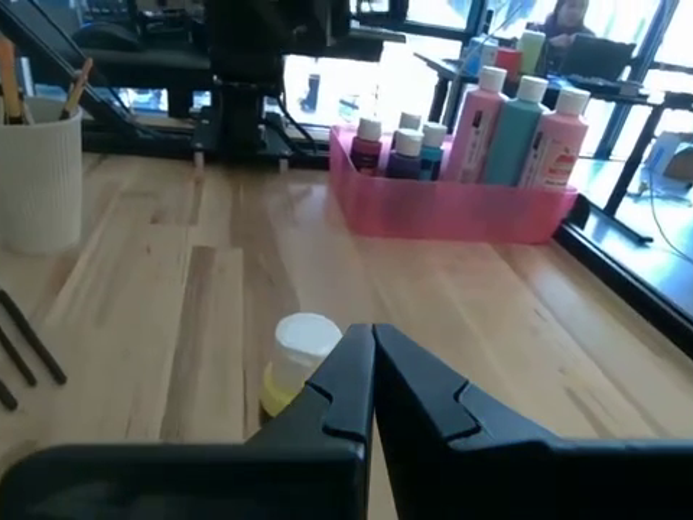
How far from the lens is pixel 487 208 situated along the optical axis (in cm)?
49.2

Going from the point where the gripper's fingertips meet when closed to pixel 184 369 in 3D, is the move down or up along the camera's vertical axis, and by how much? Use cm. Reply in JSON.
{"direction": "down", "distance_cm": 5.0}

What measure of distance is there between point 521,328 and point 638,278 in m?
0.159

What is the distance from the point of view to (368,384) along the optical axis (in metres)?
0.074

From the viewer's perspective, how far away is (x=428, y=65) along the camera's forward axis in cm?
243.2

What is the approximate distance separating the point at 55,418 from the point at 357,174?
1.038ft

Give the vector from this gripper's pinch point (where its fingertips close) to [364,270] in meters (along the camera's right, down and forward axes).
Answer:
(0.009, -0.009, 0.318)

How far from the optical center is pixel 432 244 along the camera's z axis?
49.5cm

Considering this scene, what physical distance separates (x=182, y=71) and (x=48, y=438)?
73.4 cm

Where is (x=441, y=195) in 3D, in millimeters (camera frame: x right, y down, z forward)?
(94, -64, 473)

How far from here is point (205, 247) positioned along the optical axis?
41.9 centimetres

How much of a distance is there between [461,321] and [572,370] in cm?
8.8

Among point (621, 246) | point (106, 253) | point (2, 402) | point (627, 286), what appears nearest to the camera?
point (2, 402)

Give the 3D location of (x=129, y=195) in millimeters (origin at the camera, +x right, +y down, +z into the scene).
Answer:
(-227, -67, 481)

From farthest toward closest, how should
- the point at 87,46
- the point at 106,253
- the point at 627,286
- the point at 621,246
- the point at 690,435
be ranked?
the point at 621,246 → the point at 87,46 → the point at 627,286 → the point at 106,253 → the point at 690,435

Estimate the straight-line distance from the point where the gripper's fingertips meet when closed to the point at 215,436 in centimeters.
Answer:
18.1

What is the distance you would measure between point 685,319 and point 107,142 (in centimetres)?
63.4

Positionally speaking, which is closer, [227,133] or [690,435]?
[690,435]

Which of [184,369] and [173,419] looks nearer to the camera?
[173,419]

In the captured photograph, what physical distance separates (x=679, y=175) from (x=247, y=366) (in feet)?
14.290

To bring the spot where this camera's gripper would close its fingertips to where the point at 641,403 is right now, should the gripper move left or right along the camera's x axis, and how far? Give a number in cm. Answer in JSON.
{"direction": "right", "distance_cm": 19.9}

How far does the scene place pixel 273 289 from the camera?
380mm

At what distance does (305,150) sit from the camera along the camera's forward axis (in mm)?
630

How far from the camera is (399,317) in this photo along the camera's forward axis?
1.234ft

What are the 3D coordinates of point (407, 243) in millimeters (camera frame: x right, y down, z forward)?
(63, -17, 489)

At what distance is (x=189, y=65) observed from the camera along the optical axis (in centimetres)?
81.9

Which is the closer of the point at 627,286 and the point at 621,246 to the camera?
the point at 627,286
